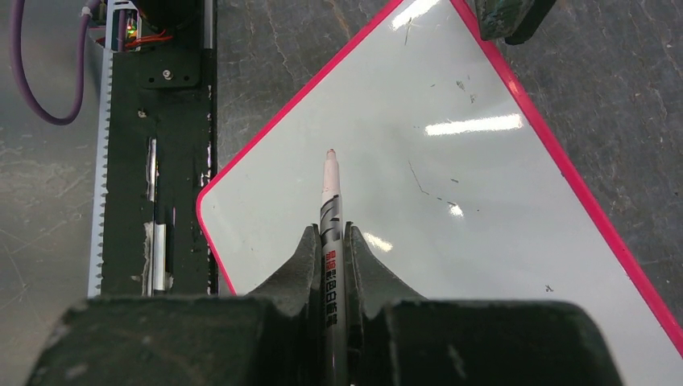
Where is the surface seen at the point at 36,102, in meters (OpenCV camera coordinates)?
(-0.332, -0.100, 0.377)

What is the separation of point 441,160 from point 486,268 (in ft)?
0.219

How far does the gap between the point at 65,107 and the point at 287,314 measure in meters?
0.484

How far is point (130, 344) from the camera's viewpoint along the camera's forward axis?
0.032m

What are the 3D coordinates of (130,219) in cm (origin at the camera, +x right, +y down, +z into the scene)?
(-22.6, 2.7, 37.5)

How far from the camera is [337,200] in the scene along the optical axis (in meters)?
0.156

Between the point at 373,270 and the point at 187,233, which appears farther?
the point at 187,233

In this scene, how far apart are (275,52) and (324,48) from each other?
2.28 inches

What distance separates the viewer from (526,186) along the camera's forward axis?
0.582ft

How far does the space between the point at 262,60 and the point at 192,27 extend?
0.090 meters

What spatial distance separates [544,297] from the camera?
7.21 inches

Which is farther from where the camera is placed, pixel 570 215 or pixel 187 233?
pixel 187 233

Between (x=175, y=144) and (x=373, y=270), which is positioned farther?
(x=175, y=144)

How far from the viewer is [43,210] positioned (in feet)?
1.231

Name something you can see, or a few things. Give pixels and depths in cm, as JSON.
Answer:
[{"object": "marker", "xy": [331, 201], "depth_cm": 15.6}]

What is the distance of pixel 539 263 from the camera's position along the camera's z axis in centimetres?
18.1

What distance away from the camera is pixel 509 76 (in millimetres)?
172

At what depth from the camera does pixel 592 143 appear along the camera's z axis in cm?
39.9
